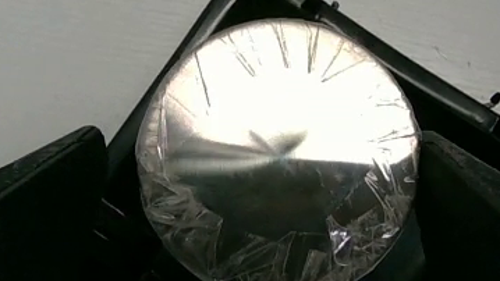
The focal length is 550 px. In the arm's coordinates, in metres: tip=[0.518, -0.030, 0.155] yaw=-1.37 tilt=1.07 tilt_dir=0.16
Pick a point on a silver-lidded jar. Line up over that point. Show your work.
Silver-lidded jar: pixel (277, 141)
Going straight down, the gripper lands at: (255, 141)
Error right in the image ≈ 0.005 m
Error up in the image ≈ -0.001 m
Image right, in the arm's axes = (cos(yaw), sin(yaw)) = (cos(-1.37), sin(-1.37)) = (0.199, -0.980)
Image up, in the arm's axes = (-sin(yaw), cos(yaw)) = (0.980, 0.199)
Move = error right × image right + error up × image up = 0.005 × (0.199, -0.980) + (-0.001) × (0.980, 0.199) = (0.000, -0.005) m
Goal = tip + move = (0.518, -0.030) + (0.000, -0.005) = (0.518, -0.035) m
Distance to move = √(0.000² + (-0.005)²) = 0.005 m
Lined up before moving (within 0.02 m)? 0.005 < 0.02, so yes
